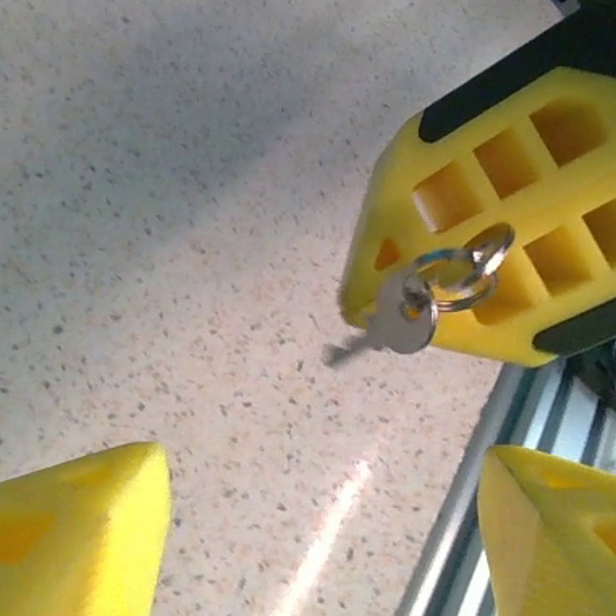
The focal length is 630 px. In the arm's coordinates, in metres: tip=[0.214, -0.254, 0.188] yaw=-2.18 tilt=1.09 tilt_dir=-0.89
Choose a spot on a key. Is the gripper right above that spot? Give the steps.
Key: at (400, 322)
Going straight down, the gripper lands at: (96, 559)
Gap right in the image ~ 0.012 m
Gap up in the image ~ 0.026 m
Image right, in the arm's axes = (cos(yaw), sin(yaw)) = (cos(-2.18), sin(-2.18)) = (-0.572, -0.820)
Image up, in the arm's axes = (-sin(yaw), cos(yaw)) = (0.820, -0.572)
Move = gap right * image right + gap up * image up = 0.012 * (-0.572, -0.820) + 0.026 * (0.820, -0.572) = (0.014, -0.025) m
New position = tip + move = (0.214, -0.254) + (0.014, -0.025) = (0.228, -0.279) m
Distance to move = sqrt(0.014**2 + (-0.025)**2) = 0.029 m
Lined up (within 0.02 m)? 0.029 >= 0.02, so no
